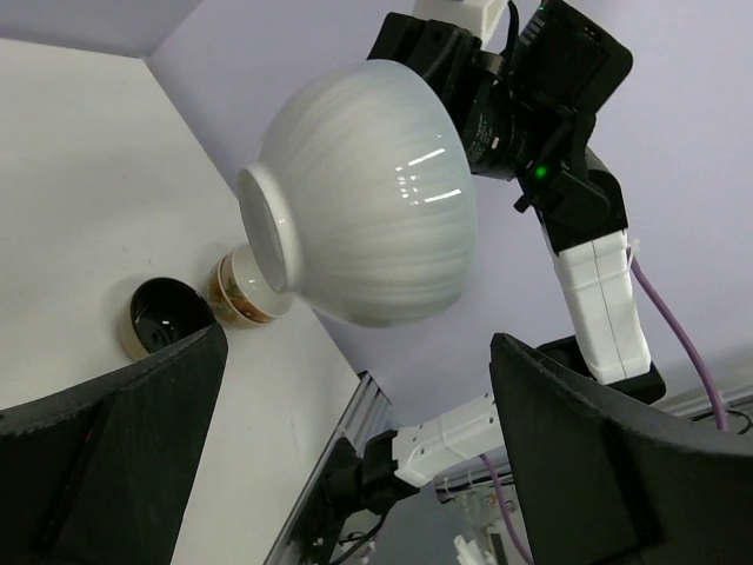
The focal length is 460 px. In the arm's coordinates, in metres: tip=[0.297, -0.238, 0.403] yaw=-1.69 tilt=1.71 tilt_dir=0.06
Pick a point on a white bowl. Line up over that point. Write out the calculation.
White bowl: at (357, 197)
Going straight down, the gripper lands: left of the image
Error right in the image ≈ -0.026 m, ignoring height (the point only appears right of the landing spot because of the viewpoint)
Error up in the image ≈ 0.034 m
Image right, in the arm's axes = (cos(yaw), sin(yaw)) = (cos(-1.69), sin(-1.69)) = (-0.119, -0.993)
Image up, in the arm's axes = (-sin(yaw), cos(yaw)) = (0.993, -0.119)
Move = error right × image right + error up × image up = -0.026 × (-0.119, -0.993) + 0.034 × (0.993, -0.119) = (0.037, 0.022) m
Target = tip + move = (0.297, -0.238) + (0.037, 0.022) = (0.334, -0.216) m
Length of the move = √(0.037² + 0.022²) = 0.043 m
Already lined up (within 0.02 m)? 0.043 ≥ 0.02, so no
